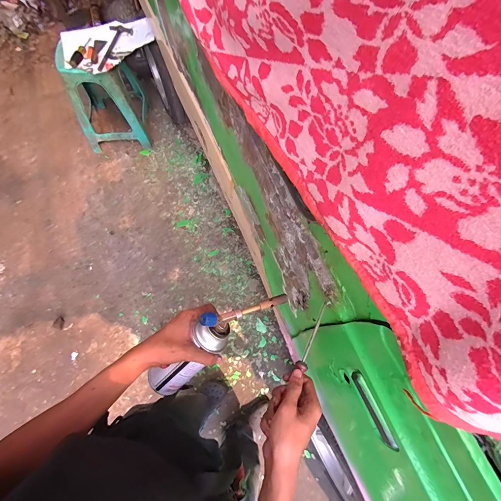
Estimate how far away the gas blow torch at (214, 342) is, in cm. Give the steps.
Opposite edges: (160, 395), (283, 294)
True size parallel to the image plane ≈ 26.0 cm
Size in pixels = sqrt((283 - 160)^2 + (395 - 294)^2) = 159 px
Focal length ≈ 290 px
Distance = focal length * true size / size in pixels = 290 * 26.0 / 159 = 47.4 cm
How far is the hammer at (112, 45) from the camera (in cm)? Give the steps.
Opposite edges: (114, 25), (101, 71)
True size parallel to the image plane ≈ 20.8 cm
Size in pixels = sqrt((114 - 101)^2 + (71 - 25)^2) = 48 px
Distance = focal length * true size / size in pixels = 290 * 20.8 / 48 = 125.7 cm
